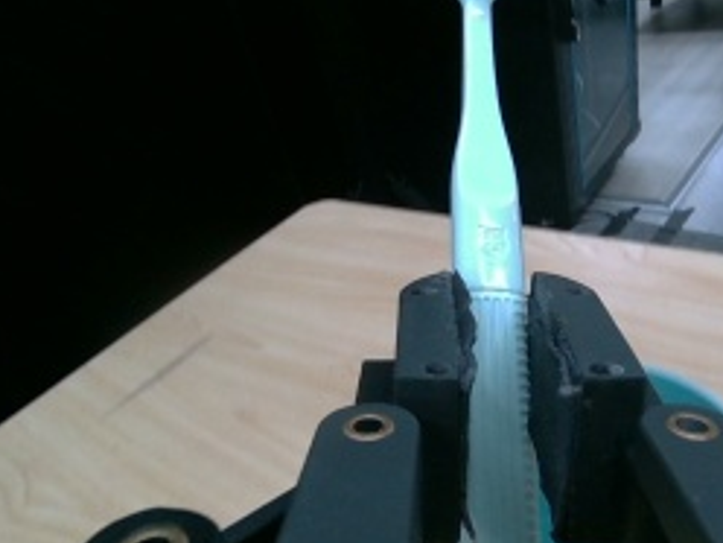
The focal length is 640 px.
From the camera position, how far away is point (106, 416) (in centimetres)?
43.6

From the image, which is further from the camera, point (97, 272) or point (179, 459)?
point (97, 272)

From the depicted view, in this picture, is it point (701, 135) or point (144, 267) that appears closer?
point (144, 267)

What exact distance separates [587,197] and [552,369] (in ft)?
5.781

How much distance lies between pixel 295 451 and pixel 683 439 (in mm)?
313

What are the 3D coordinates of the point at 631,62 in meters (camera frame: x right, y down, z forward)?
(0.812, -0.629, 1.840)

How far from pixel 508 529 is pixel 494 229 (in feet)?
0.178

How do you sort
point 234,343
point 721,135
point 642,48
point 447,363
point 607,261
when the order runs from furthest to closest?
point 642,48 > point 721,135 > point 234,343 > point 607,261 > point 447,363

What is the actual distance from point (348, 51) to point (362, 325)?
3.529 feet

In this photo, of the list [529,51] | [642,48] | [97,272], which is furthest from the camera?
[642,48]

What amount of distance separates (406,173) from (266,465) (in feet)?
4.129

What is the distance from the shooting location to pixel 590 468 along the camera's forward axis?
7.4 centimetres

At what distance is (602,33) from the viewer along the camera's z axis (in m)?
1.582

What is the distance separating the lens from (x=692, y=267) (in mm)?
395

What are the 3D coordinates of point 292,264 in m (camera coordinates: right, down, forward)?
(-0.055, -0.006, 0.544)

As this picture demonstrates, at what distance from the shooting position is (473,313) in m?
0.105

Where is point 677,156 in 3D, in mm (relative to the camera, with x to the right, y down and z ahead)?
(986, -361, 1880)

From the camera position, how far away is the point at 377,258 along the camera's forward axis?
51.5 cm

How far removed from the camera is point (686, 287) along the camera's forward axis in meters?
0.378

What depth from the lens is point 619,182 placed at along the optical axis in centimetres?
183.7

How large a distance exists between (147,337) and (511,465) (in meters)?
0.456

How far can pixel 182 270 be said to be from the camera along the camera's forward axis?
49.70 inches

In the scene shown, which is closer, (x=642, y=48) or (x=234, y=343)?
(x=234, y=343)
